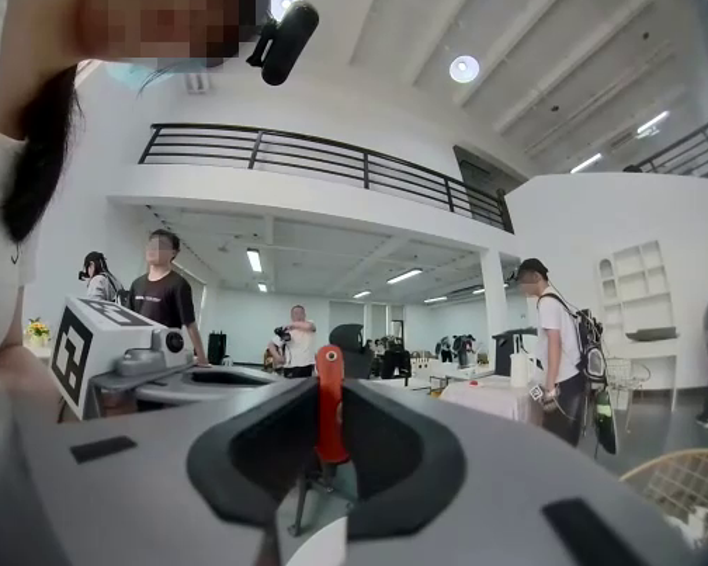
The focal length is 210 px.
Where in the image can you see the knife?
(330, 403)

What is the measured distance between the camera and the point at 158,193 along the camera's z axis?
5.334ft

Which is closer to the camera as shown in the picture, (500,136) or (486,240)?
(486,240)

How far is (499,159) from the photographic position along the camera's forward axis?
427.0 centimetres

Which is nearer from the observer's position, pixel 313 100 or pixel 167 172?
pixel 167 172

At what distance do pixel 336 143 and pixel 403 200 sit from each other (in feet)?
4.195

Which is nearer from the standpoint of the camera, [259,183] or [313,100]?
[259,183]

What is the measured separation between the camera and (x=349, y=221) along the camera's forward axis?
2417 mm

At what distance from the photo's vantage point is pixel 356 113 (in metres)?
2.967

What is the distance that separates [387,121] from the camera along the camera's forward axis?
10.414 ft

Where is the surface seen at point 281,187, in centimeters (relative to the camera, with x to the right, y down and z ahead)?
(-78.0, -104.7, 211.0)

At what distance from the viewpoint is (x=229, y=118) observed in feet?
7.382

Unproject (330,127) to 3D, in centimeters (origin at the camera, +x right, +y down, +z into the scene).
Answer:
(-32.1, -237.6, 277.3)

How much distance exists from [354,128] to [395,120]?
94.6 cm

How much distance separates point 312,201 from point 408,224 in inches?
47.97

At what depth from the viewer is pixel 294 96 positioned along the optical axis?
2614 mm

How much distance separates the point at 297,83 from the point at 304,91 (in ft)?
0.814

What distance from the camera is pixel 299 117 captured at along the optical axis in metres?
2.610
